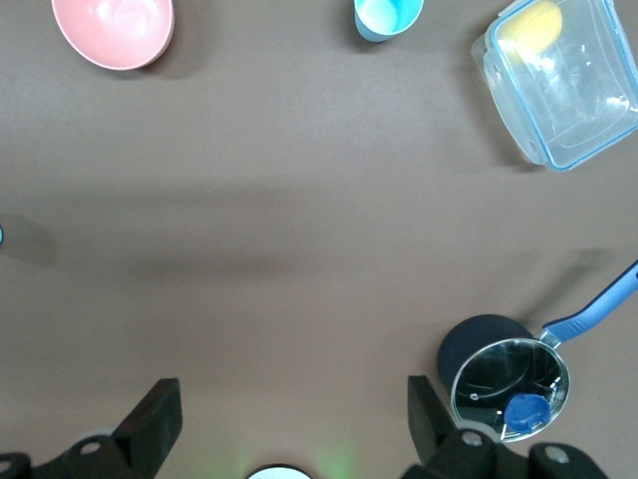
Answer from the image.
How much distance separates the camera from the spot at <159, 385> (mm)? 140 millimeters
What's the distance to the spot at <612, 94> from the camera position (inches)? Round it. 18 inches
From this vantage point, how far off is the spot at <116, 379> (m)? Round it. 0.63 meters
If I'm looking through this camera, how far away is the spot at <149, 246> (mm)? 568 millimeters
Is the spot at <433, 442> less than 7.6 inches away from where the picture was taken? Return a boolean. true
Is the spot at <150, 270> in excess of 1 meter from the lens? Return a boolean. false
